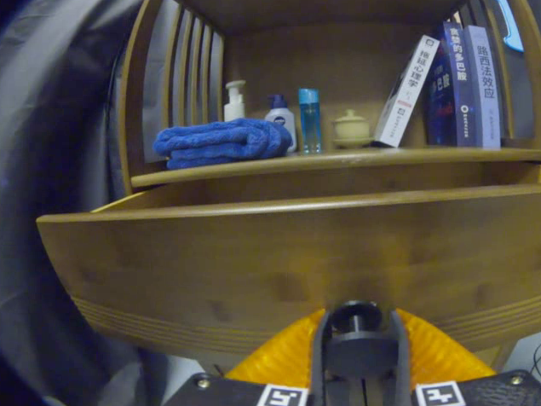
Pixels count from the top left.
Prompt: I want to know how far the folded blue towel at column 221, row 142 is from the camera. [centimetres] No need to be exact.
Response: Looks like 35 cm.

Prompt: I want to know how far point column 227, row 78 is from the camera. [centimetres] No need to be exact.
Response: Looks like 62 cm.

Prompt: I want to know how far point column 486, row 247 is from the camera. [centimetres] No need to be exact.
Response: Looks like 11 cm.

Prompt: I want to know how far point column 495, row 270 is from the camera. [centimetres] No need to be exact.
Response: Looks like 11 cm.

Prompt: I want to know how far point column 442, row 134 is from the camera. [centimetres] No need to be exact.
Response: Looks like 42 cm.

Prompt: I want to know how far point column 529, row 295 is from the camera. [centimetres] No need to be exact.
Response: Looks like 11 cm.

